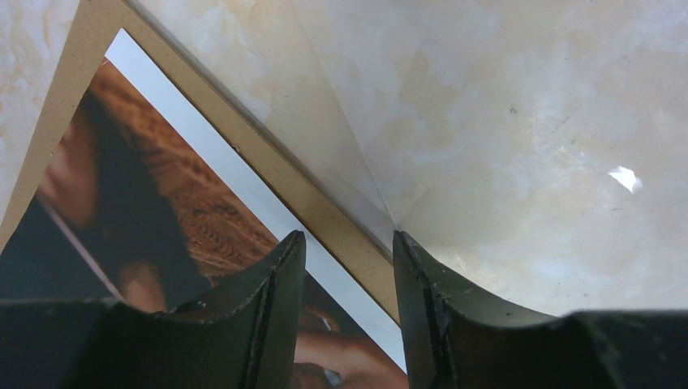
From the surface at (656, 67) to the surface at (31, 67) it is 10.2 inches.
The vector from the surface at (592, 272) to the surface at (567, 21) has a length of 3.6 inches.
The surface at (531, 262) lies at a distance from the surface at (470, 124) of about 2.4 inches.
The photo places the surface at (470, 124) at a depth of 5.0 inches.
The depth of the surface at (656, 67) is 4.2 inches.
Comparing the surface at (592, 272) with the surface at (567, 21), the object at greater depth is the surface at (592, 272).
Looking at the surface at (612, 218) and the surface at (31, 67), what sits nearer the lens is the surface at (612, 218).
